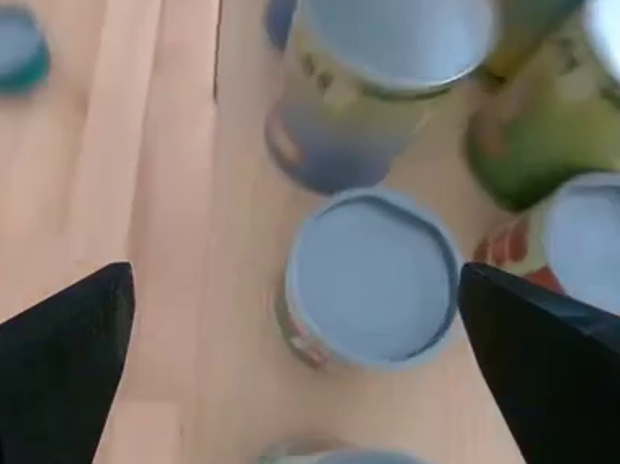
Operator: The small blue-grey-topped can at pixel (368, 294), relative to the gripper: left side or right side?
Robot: right
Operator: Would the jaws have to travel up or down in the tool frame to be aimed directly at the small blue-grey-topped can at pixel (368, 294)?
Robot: down
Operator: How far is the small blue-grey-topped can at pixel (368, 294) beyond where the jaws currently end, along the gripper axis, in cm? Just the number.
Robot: 6.6
